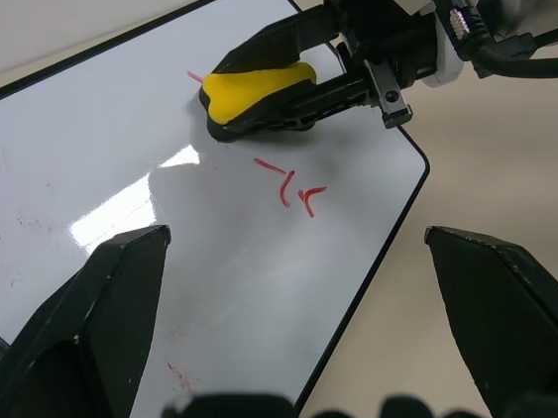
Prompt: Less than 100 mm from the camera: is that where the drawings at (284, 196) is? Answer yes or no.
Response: no

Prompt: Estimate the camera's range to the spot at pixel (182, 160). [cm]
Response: 20.4

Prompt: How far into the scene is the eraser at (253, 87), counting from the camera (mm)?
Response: 205

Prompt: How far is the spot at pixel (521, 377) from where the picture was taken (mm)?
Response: 69

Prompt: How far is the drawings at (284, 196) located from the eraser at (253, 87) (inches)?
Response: 2.4

